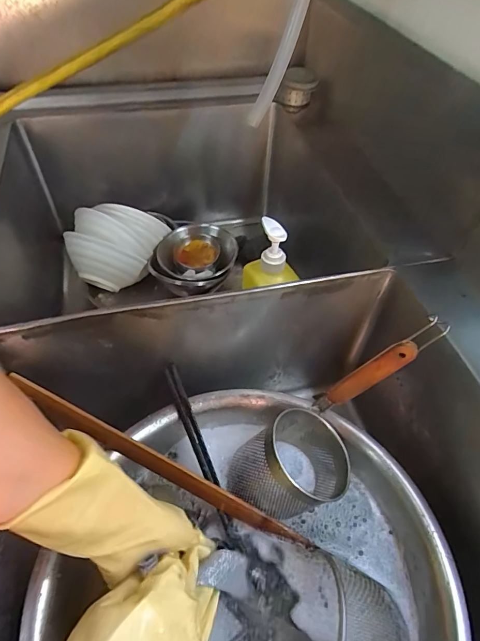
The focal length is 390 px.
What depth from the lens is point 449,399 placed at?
0.47m

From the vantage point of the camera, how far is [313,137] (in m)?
0.91

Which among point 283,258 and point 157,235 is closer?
point 283,258

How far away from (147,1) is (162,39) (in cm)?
17.6

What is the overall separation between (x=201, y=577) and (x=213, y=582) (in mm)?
13

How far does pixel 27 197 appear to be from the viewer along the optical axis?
2.365 feet

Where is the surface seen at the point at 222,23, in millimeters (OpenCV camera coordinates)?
(-36, -625, 849)

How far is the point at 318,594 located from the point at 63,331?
42.2cm

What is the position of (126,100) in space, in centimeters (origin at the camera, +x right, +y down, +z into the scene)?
(-23.0, -44.6, 81.5)

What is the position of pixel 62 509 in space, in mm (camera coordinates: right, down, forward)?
(-142, 152, 313)

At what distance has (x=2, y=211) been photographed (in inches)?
25.60

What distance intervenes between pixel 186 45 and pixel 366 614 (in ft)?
3.54

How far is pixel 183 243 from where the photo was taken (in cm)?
76.8

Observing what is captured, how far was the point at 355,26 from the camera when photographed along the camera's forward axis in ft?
2.30

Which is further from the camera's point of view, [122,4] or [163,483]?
[122,4]

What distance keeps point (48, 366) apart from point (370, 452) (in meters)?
0.42

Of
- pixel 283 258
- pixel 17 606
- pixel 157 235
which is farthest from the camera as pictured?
pixel 157 235

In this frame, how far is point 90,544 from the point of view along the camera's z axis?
1.126ft

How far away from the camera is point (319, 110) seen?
0.85 metres

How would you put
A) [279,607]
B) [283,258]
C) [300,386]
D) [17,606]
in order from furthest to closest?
[300,386] > [283,258] > [279,607] > [17,606]

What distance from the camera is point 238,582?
0.43 meters

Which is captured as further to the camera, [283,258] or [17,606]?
[283,258]

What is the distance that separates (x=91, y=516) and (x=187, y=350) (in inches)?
10.09
